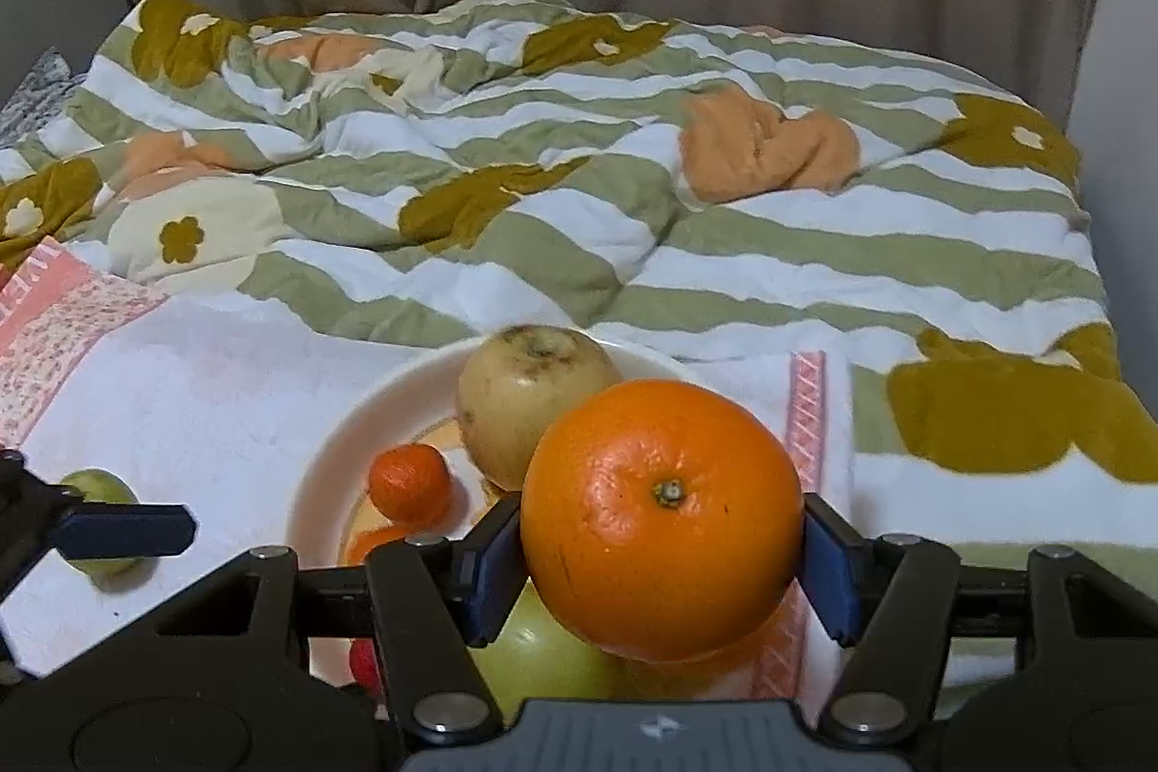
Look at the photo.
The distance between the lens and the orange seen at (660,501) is 11.2 cm.
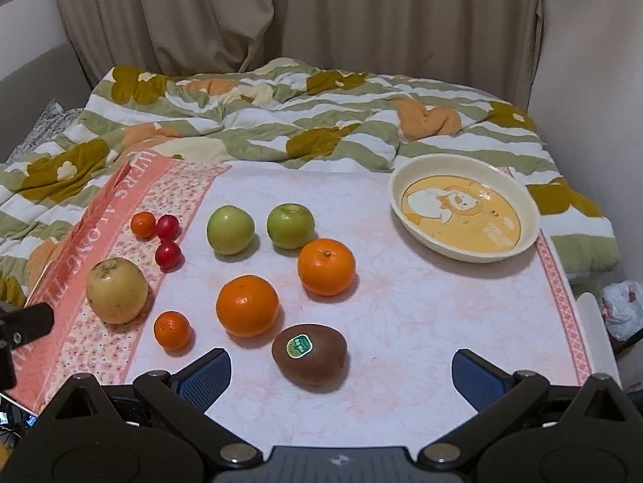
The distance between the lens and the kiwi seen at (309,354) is 26.6 cm.
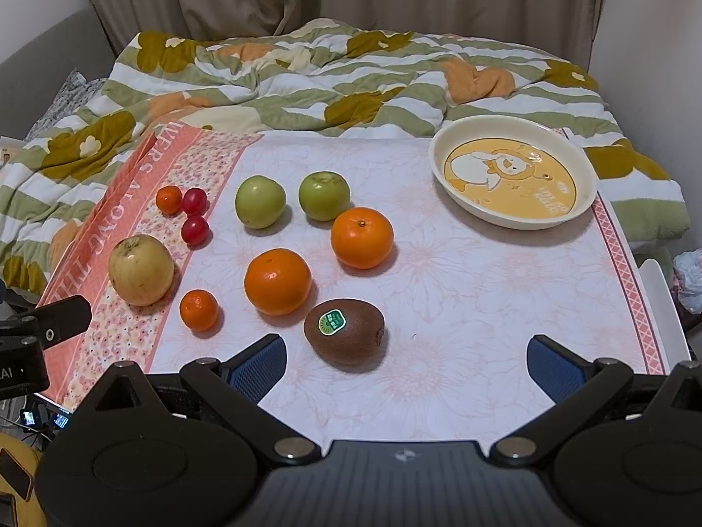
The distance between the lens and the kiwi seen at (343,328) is 26.8 cm.
